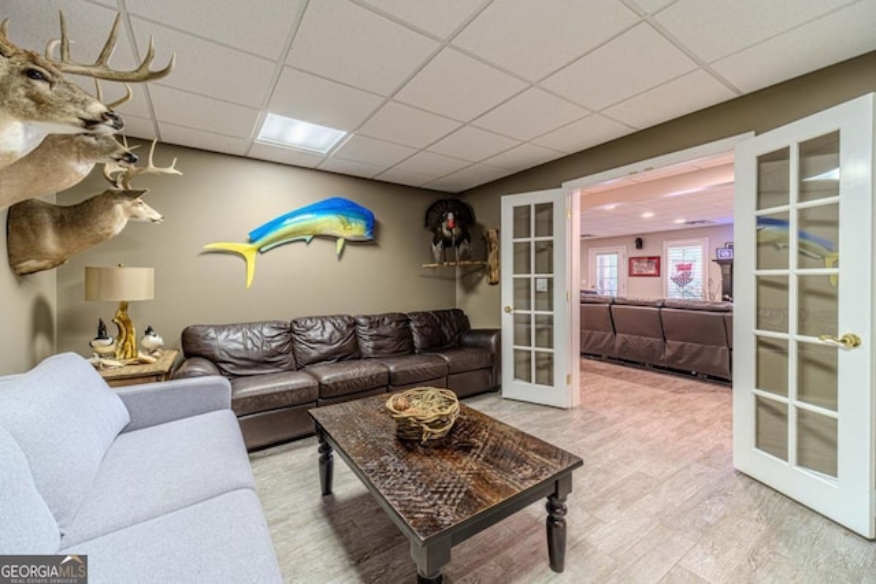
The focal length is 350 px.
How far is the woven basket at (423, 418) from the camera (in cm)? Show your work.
Opposite edges: (385, 406), (460, 406)
Physical size ≈ 34.1 cm
Size in the image = 460 - 385 = 75 px
Distance = focal length * physical size / size in the image = 350 * 34.1 / 75 = 159.1 cm
